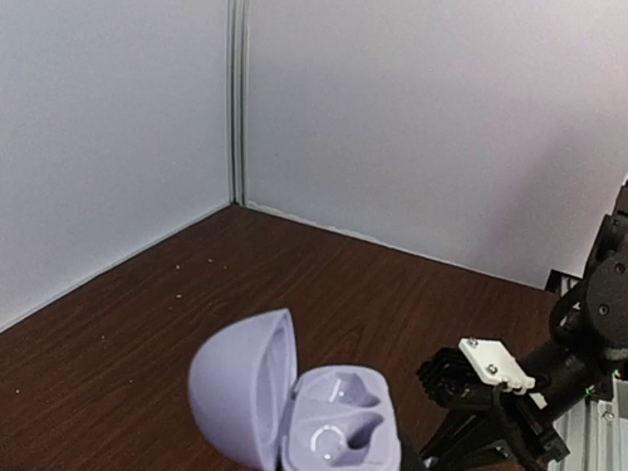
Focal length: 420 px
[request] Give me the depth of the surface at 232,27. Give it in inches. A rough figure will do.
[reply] ~32 in
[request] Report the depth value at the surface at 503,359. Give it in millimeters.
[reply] ~243 mm
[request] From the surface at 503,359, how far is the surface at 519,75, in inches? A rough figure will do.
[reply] ~21 in
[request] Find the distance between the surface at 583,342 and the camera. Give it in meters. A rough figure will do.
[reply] ~0.24 m
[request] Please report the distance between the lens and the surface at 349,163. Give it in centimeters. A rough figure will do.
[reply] ~83 cm
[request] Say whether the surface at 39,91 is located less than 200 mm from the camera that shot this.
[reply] no
